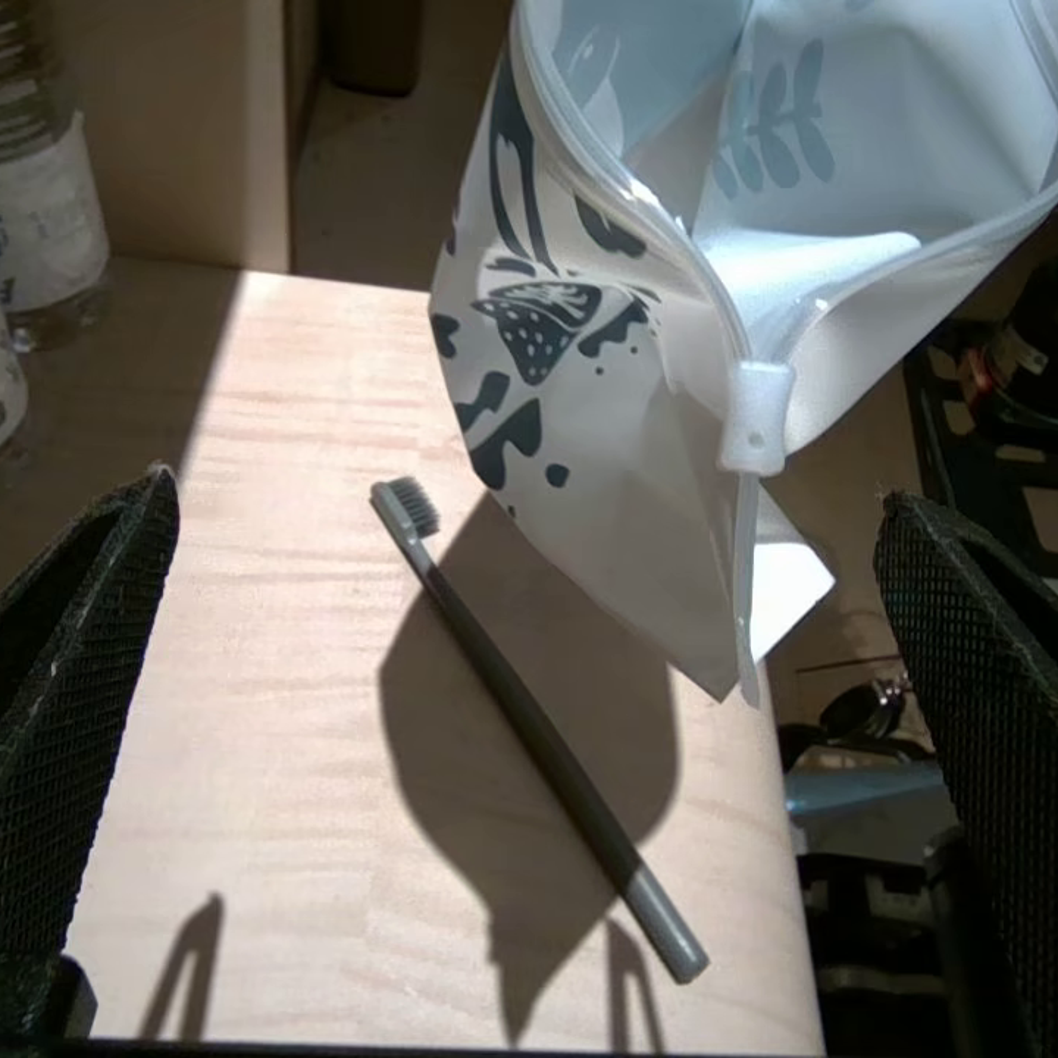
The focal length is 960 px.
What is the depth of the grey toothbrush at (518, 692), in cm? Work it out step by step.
Physical size ≈ 17.6 cm
Edges: (388, 483), (695, 975)
Apparent size = sqrt((695 - 388)^2 + (975 - 483)^2) = 580 px
Distance = focal length * physical size / apparent size = 960 * 17.6 / 580 = 29.1 cm
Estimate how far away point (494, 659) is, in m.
0.29
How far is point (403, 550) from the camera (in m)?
0.32
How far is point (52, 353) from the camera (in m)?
0.36
